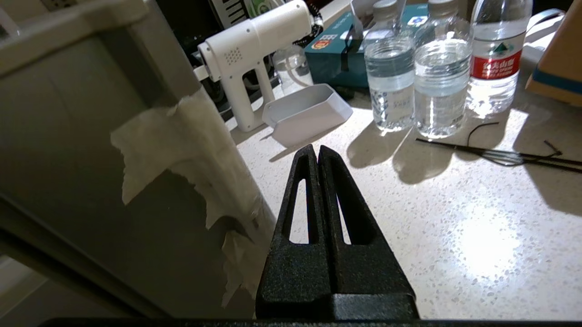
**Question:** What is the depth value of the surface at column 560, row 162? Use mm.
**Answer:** Roughly 343 millimetres.

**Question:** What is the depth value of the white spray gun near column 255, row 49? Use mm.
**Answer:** Roughly 511 millimetres.

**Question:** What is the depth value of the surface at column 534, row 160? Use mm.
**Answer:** Roughly 355 millimetres.

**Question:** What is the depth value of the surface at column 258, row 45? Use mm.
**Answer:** Roughly 511 millimetres.

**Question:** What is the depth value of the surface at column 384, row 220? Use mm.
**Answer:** Roughly 360 millimetres.

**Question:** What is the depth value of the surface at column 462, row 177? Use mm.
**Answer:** Roughly 371 millimetres.

